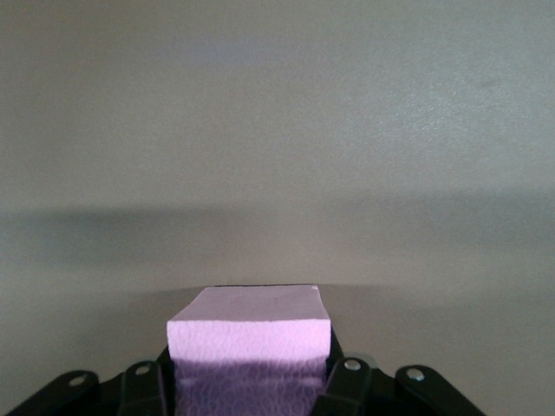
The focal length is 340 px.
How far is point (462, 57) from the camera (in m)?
0.168
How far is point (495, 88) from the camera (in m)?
0.170
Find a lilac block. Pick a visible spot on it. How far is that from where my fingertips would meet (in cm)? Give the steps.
Where the fingertips would meet: pixel (257, 331), depth ≈ 16.4 cm
Lilac block: pixel (249, 346), depth ≈ 11.1 cm
Ahead = object depth − fingertip depth = 11.1 − 16.4 = -5.3 cm
Right of the fingertips ≈ 0.1 cm
Down from the fingertips ≈ -1.4 cm
Straight-line distance = √(ahead² + right² + down²) = √((-5.3)² + 0.1² + (-1.4)²) = 5.5 cm
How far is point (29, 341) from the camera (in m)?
0.187
